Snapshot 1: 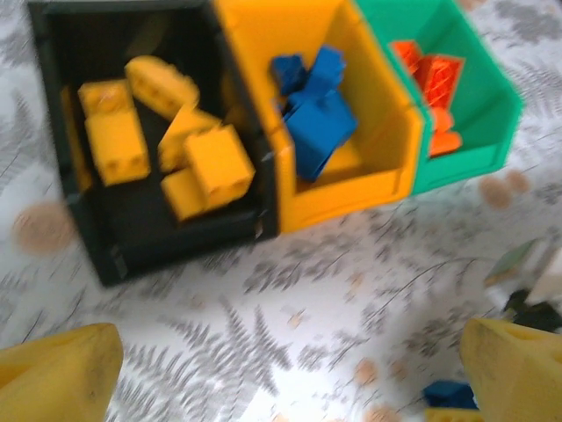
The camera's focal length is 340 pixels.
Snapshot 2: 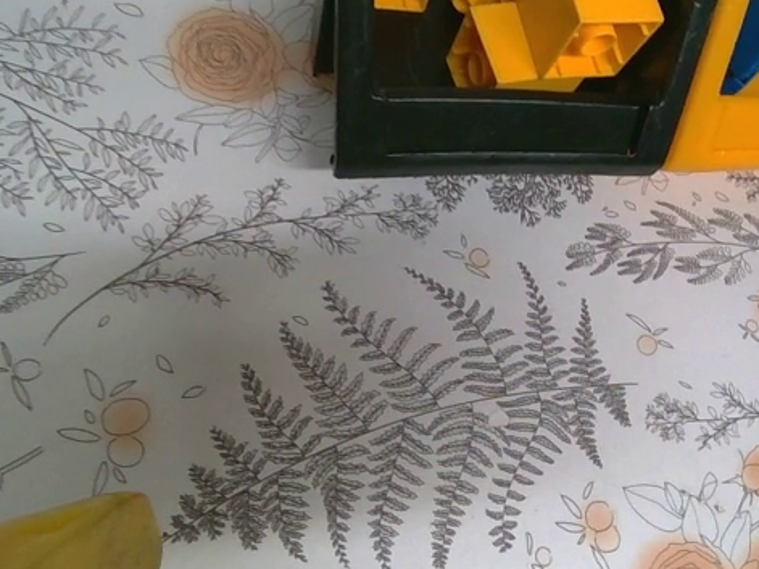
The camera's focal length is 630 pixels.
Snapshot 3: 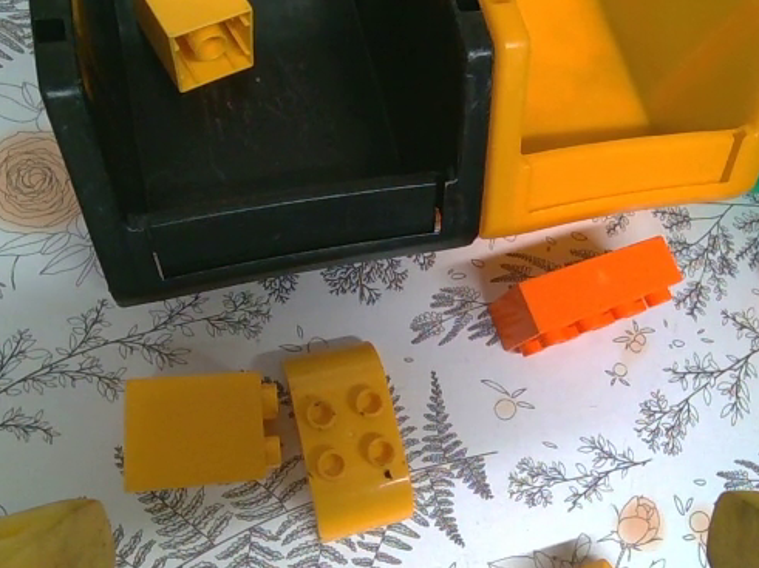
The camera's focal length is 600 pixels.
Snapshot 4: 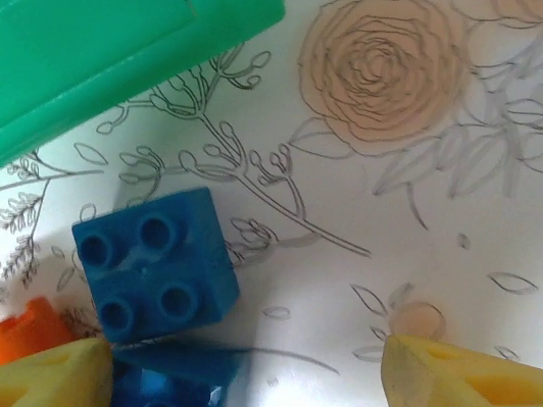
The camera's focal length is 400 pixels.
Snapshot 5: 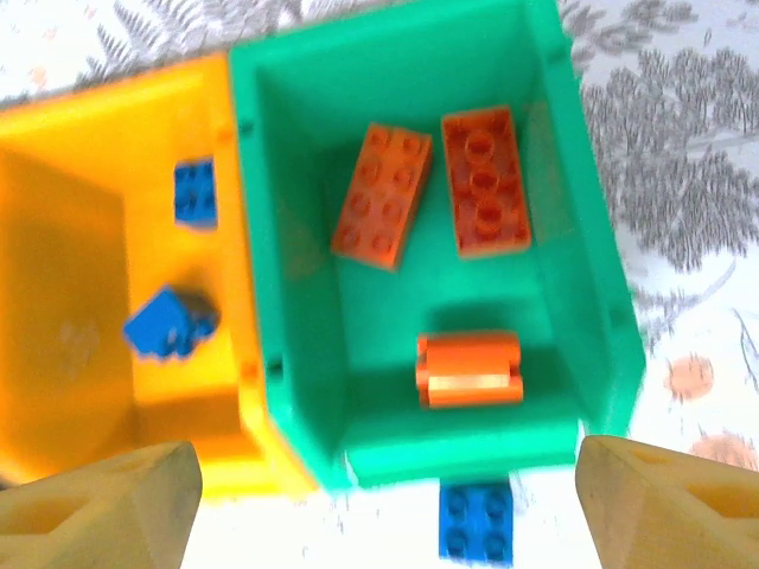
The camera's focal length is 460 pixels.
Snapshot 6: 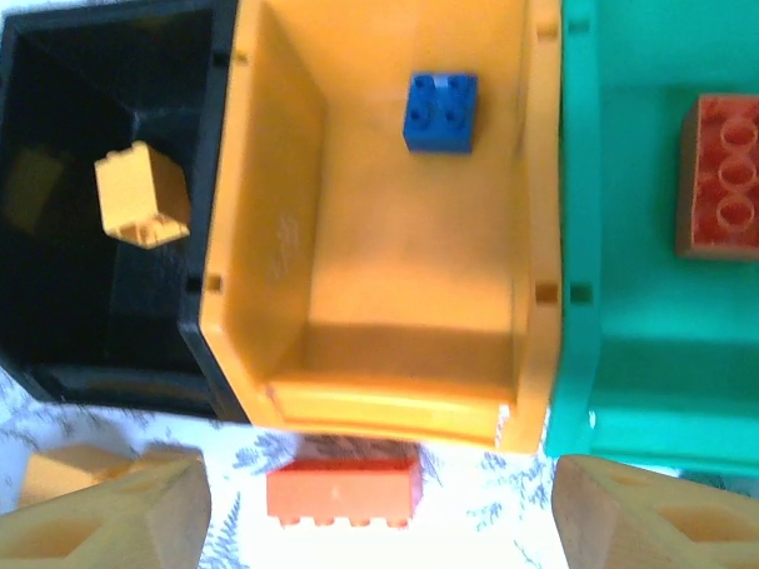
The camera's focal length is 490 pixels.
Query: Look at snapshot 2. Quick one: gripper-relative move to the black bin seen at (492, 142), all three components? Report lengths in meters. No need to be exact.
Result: Right: 0.01 m, up: 0.02 m and forward: 0.14 m.
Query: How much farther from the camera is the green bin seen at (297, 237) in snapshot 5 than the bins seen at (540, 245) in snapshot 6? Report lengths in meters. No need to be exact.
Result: 0.04 m.
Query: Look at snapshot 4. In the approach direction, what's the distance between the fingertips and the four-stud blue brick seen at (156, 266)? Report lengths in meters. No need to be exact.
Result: Approximately 0.01 m.
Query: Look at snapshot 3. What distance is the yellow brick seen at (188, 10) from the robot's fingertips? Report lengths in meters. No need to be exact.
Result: Approximately 0.19 m.
